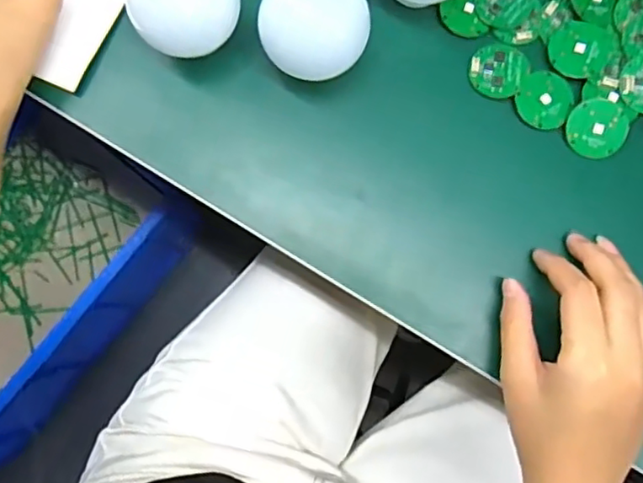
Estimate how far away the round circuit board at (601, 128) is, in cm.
35.3
